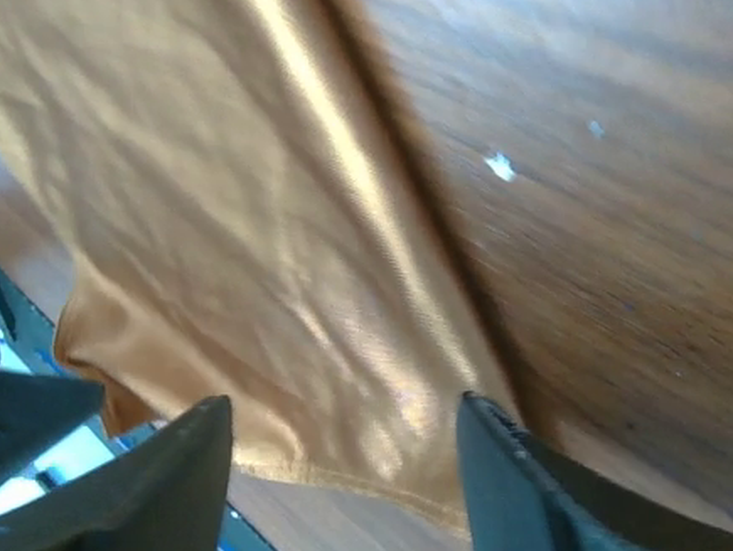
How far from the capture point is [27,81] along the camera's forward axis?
0.872ft

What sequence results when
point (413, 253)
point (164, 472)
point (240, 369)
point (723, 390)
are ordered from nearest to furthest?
point (164, 472), point (723, 390), point (413, 253), point (240, 369)

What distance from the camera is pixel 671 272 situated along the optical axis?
11.3cm

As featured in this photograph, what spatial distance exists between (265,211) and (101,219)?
12.6 centimetres

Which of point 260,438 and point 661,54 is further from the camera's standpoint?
point 260,438

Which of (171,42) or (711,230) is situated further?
(171,42)

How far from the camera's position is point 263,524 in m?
0.345

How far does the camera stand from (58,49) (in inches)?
9.06

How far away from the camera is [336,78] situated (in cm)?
14.1

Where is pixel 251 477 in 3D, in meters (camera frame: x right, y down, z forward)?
(-0.056, 0.099, 0.318)

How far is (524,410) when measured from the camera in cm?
15.5

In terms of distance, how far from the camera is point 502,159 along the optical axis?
0.126 m

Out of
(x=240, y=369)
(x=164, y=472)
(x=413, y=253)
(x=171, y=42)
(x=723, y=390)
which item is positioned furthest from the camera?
(x=240, y=369)

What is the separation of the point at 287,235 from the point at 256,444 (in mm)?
101

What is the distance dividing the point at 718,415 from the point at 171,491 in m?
0.096

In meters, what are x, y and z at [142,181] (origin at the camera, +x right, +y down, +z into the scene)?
(-0.079, -0.033, 0.235)

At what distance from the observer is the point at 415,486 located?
0.197m

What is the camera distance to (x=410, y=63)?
0.131m

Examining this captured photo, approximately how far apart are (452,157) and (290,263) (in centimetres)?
7.2

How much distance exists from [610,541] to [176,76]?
0.166 m

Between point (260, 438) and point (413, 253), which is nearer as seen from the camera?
point (413, 253)

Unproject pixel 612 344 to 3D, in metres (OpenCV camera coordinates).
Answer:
(0.048, 0.013, 0.129)
